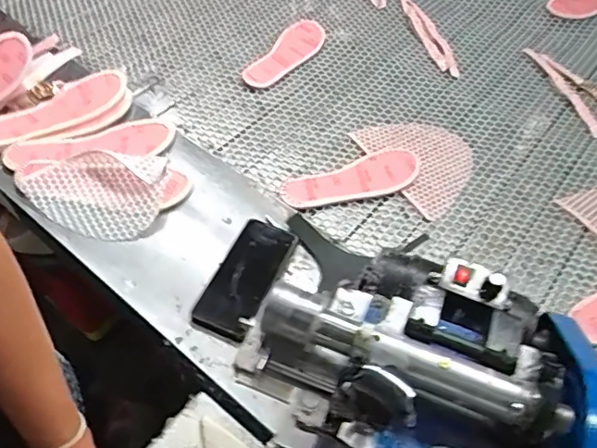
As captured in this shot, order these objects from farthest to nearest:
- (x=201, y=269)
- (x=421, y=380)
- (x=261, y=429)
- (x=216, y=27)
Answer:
1. (x=216, y=27)
2. (x=201, y=269)
3. (x=261, y=429)
4. (x=421, y=380)

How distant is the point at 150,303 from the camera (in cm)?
66.1

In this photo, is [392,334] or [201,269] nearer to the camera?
[392,334]

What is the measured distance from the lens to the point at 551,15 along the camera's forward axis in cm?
109.2

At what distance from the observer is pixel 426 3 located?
4.022 ft

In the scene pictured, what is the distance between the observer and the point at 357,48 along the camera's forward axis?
41.40 inches

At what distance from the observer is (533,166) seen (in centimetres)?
87.6

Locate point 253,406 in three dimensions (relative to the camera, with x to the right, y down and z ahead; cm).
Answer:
(-5.0, 20.3, 59.1)

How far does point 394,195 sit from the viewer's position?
816 millimetres

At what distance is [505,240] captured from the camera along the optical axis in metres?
0.778

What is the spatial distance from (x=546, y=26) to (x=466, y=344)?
3.088ft

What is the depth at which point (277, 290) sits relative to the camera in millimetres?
407

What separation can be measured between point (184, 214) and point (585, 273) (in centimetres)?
57.0

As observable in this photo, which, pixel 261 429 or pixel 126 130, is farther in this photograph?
pixel 126 130

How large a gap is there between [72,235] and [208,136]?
276 mm

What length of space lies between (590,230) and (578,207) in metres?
0.042

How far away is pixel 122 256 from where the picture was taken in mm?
698

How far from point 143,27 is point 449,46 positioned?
61.8cm

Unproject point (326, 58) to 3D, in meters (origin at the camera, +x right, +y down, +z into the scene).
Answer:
(0.054, -0.319, 1.027)

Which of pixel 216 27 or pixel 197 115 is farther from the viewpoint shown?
pixel 216 27

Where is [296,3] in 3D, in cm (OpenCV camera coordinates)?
(-0.4, -48.1, 115.9)

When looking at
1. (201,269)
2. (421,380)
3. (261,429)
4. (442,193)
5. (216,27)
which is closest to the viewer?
(421,380)

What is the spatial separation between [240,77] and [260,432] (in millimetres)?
625
